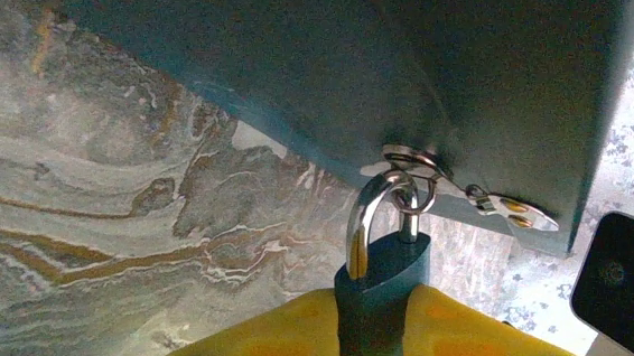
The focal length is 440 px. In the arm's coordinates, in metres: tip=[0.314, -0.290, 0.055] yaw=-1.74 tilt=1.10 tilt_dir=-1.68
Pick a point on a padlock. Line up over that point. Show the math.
Padlock: at (381, 301)
Spot straight below the gripper: (370, 315)
Error right in the picture: about -0.002 m
Error up in the picture: about 0.007 m
Picture right, in the arm's axes = (cos(yaw), sin(yaw)) = (cos(-1.74), sin(-1.74)) = (-0.168, -0.986)
Picture up, in the arm's axes = (-sin(yaw), cos(yaw)) = (0.986, -0.168)
Move = error right * picture right + error up * picture up = -0.002 * (-0.168, -0.986) + 0.007 * (0.986, -0.168) = (0.007, 0.001) m
Goal = tip + move = (0.314, -0.290) + (0.007, 0.001) = (0.321, -0.289) m
Length of the move = sqrt(0.007^2 + 0.001^2) = 0.007 m
Already lined up (within 0.02 m)? 0.007 < 0.02, so yes
